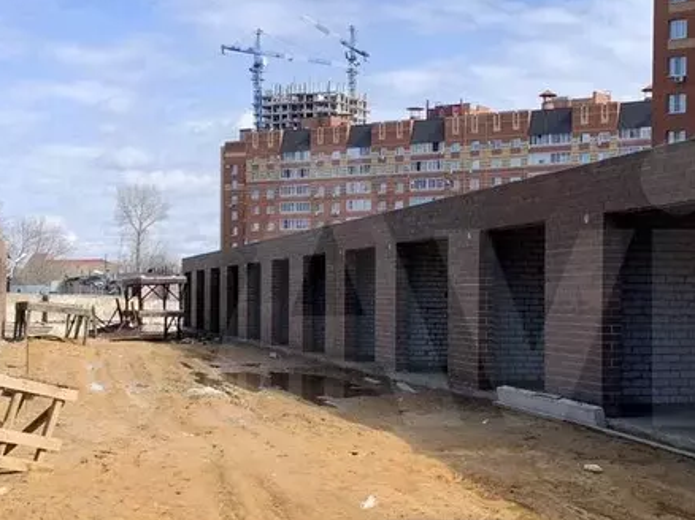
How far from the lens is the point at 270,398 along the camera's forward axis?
728 inches

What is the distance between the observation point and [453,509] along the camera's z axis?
894cm

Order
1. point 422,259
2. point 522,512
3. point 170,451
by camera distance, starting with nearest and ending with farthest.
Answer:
point 522,512 → point 170,451 → point 422,259

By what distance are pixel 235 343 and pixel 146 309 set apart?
34.9 meters

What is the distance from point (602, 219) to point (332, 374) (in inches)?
403

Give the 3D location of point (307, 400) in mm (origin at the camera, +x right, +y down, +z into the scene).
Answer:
(-680, 2469, 18126)

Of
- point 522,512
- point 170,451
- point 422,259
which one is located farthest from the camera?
point 422,259

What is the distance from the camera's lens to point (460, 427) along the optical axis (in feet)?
46.9

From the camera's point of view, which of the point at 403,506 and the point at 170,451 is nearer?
the point at 403,506

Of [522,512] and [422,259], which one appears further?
[422,259]

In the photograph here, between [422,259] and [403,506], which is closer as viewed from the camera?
[403,506]

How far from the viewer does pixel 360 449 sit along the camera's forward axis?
40.8ft

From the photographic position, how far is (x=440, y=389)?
63.1ft

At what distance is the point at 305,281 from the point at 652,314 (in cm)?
1566

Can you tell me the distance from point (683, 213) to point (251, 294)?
24.6m

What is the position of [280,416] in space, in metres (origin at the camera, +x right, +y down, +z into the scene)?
(-1.00, 2.40, 15.87)

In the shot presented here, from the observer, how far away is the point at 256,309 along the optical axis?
36215 mm

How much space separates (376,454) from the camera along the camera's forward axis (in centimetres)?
1206

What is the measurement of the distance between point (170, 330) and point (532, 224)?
33806 millimetres

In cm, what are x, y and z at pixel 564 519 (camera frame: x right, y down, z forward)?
(184, 221, 856)

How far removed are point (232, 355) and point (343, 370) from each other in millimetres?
7385

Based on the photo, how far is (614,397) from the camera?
46.5 feet

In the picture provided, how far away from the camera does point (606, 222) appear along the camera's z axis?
14079 mm
